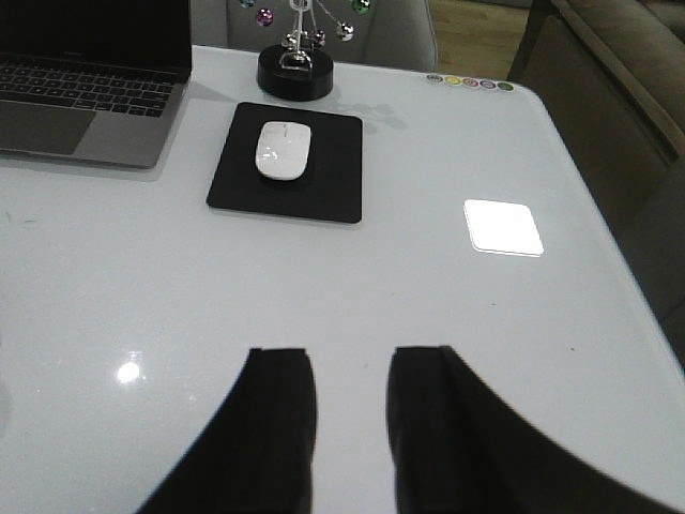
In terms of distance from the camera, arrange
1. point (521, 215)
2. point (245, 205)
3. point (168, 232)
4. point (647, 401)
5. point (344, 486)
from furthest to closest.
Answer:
point (521, 215)
point (245, 205)
point (168, 232)
point (647, 401)
point (344, 486)

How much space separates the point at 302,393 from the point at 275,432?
0.01 meters

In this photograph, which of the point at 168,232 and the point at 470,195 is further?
the point at 470,195

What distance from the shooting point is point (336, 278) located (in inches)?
19.65

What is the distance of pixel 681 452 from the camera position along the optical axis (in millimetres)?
421

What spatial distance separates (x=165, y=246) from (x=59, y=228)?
0.326 ft

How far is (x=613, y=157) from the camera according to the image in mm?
1172

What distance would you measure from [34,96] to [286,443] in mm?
678

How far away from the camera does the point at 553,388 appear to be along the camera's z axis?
0.45m

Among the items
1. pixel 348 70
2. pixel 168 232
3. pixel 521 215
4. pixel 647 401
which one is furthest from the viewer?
pixel 348 70

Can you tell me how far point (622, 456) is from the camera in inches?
16.20

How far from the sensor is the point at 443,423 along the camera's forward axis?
89 millimetres

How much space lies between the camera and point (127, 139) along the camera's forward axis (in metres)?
0.59

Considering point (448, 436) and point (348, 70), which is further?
point (348, 70)

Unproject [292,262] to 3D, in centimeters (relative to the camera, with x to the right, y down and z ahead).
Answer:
(-4.5, 1.8, 50.7)

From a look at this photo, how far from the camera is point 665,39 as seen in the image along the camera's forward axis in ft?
3.93

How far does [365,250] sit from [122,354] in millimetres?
242

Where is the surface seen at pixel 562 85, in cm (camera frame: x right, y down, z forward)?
(59.1, -42.2, 140.6)

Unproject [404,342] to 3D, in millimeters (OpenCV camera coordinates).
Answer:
(56, 85, 459)

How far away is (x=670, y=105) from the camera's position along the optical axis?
3.459ft

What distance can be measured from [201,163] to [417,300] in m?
0.29

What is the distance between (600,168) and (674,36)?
347mm

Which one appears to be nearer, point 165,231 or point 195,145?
point 165,231
